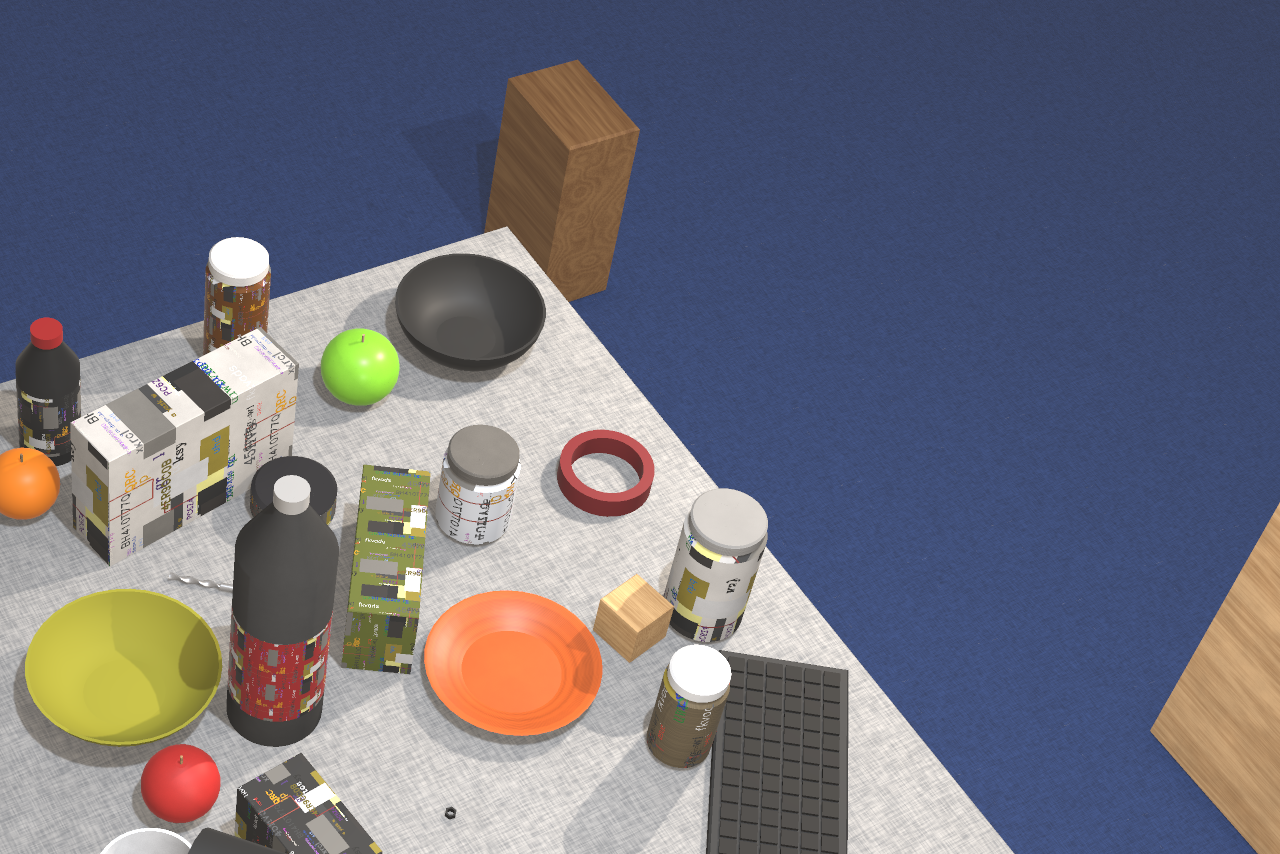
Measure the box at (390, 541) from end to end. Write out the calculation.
True span: about 20.0 cm
Endpoints: (376, 670), (398, 468)
Apparent span = sqrt((398 - 376)^2 + (670 - 468)^2) = 203 px
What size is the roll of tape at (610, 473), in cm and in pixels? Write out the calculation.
True span: about 9.8 cm
Endpoints: (559, 461), (651, 484)
Apparent span = sqrt((651 - 559)^2 + (484 - 461)^2) = 95 px
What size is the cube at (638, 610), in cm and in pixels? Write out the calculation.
True span: about 6.9 cm
Endpoints: (609, 644), (656, 591)
Apparent span = sqrt((656 - 609)^2 + (644 - 591)^2) = 71 px
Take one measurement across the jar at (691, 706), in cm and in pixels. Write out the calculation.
True span: about 6.0 cm
Endpoints: (657, 696), (721, 715)
Apparent span = sqrt((721 - 657)^2 + (715 - 696)^2) = 67 px
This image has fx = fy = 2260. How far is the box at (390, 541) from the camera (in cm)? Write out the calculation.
Distance = focal length * true span / apparent span = 2260 * 20.0 / 203 = 222.7 cm
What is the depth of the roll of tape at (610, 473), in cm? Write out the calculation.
Distance = focal length * true span / apparent span = 2260 * 9.8 / 95 = 233.1 cm
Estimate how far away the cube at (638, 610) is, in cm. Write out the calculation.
Distance = focal length * true span / apparent span = 2260 * 6.9 / 71 = 219.6 cm
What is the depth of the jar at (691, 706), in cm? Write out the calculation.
Distance = focal length * true span / apparent span = 2260 * 6.0 / 67 = 202.4 cm
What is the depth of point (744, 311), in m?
3.835
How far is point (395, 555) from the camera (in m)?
2.131
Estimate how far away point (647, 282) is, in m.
3.843
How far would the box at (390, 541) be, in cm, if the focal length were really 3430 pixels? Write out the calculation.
Distance = focal length * true span / apparent span = 3430 * 20.0 / 203 = 337.9 cm
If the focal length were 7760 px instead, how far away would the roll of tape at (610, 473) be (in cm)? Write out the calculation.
Distance = focal length * true span / apparent span = 7760 * 9.8 / 95 = 800.5 cm
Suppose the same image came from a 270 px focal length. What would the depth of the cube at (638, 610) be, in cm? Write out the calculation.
Distance = focal length * true span / apparent span = 270 * 6.9 / 71 = 26.2 cm
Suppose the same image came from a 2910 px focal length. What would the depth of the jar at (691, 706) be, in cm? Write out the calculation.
Distance = focal length * true span / apparent span = 2910 * 6.0 / 67 = 260.6 cm
